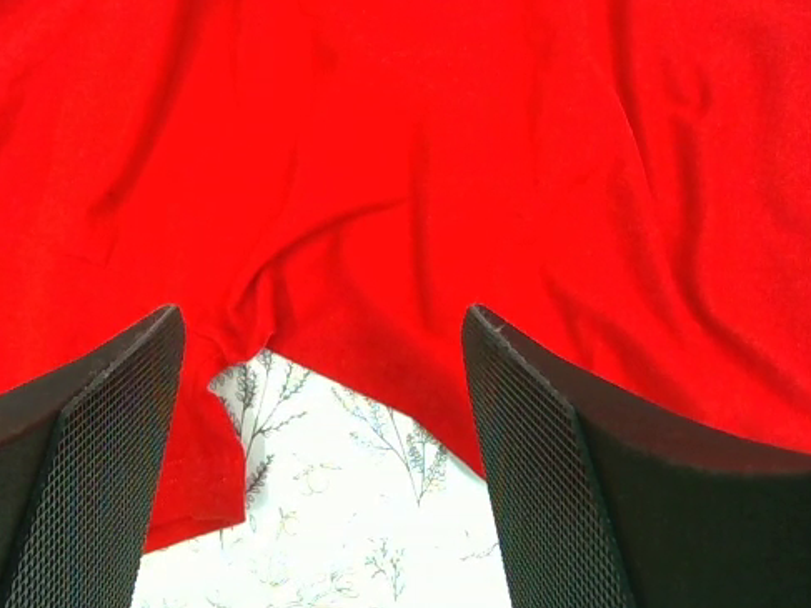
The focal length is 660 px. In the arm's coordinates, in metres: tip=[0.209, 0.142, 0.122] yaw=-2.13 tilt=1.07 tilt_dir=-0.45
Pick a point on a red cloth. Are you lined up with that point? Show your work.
Red cloth: pixel (323, 92)
Going straight down, the gripper lands at: (379, 337)
Error right in the picture: about -0.021 m
Error up in the picture: about 0.099 m
Picture right, in the arm's axes = (cos(yaw), sin(yaw)) = (cos(-2.13), sin(-2.13)) = (-0.531, -0.848)
Picture up, in the arm's axes = (-sin(yaw), cos(yaw)) = (0.848, -0.531)
Move = error right * picture right + error up * picture up = -0.021 * (-0.531, -0.848) + 0.099 * (0.848, -0.531) = (0.095, -0.035) m
New position = tip + move = (0.209, 0.142) + (0.095, -0.035) = (0.304, 0.107) m
Length of the move = sqrt(0.095^2 + (-0.035)^2) = 0.101 m
Lined up (within 0.02 m)? 0.101 >= 0.02, so no
